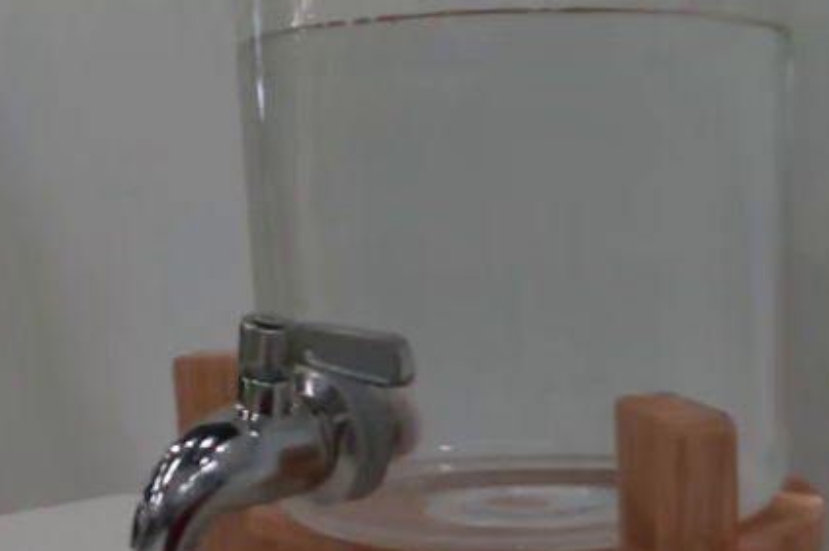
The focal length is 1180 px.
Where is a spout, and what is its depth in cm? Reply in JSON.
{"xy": [239, 460], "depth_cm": 27.6}
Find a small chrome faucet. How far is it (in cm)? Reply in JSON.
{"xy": [313, 426], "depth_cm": 28.7}
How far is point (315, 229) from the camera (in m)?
0.299
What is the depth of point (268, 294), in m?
0.320
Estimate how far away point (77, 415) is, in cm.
85.4
